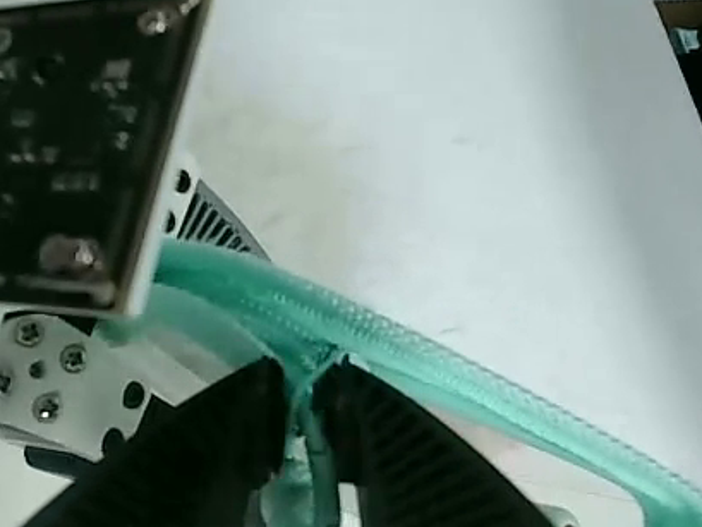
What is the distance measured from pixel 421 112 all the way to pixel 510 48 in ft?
0.27

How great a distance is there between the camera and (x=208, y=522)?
101 millimetres

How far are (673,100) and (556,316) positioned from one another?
0.623 feet

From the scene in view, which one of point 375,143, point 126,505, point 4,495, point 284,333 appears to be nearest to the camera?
point 126,505

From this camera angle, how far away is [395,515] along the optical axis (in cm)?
10.1

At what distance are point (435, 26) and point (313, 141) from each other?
0.12m

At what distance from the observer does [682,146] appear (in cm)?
53.0

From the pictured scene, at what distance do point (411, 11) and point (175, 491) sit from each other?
40.8 cm

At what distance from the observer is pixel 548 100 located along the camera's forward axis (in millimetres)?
493

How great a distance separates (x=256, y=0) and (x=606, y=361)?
0.29m

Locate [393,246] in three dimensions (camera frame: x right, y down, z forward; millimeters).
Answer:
(24, -9, 424)

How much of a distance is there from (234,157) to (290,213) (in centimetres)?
4.1

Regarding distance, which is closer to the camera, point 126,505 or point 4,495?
point 126,505

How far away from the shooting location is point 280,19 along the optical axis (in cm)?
42.4

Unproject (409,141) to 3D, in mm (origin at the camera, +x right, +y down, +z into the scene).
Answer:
(34, -70, 446)

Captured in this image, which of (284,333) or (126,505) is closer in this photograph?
(126,505)

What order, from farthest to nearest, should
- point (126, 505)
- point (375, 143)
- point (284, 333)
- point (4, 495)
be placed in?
point (375, 143) > point (4, 495) > point (284, 333) > point (126, 505)

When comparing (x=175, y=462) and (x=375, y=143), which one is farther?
(x=375, y=143)

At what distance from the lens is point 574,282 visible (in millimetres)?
471

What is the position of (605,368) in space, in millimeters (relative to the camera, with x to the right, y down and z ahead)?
(151, 62, 465)

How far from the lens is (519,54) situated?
491 millimetres

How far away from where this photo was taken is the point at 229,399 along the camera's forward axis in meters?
0.12

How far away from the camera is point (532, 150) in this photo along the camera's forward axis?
48.1 centimetres
